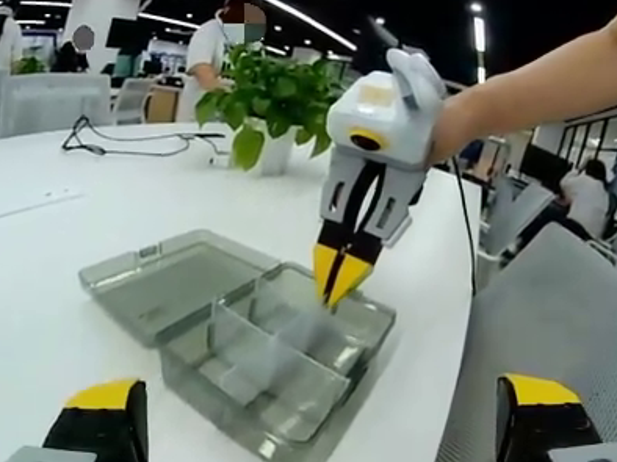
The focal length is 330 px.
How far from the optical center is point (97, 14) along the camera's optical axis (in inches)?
138.28

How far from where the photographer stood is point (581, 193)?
1.783 m

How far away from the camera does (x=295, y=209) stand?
58.9 cm

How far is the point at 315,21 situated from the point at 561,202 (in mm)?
4719

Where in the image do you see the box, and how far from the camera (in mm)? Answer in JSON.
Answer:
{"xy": [220, 412], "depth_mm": 176}

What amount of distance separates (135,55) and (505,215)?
12.571 ft

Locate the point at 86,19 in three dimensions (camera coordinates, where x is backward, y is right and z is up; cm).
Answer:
(-341.0, -342.4, 325.3)

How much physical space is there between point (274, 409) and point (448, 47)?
5.638 meters

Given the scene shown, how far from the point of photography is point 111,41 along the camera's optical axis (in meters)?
2.632

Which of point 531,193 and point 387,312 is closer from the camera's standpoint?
point 387,312

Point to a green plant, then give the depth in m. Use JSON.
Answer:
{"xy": [263, 113], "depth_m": 0.658}

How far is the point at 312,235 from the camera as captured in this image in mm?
497

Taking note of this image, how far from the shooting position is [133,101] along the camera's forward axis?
2.422 meters

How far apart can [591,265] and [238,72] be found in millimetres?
744

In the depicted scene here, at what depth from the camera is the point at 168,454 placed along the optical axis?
0.150 metres

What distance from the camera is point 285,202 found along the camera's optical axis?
0.612 meters

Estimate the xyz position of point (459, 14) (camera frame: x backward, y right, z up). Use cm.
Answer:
(-346.9, 204.2, 299.2)

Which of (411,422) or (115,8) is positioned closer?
(411,422)

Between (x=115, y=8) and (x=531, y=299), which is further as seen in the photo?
(x=115, y=8)
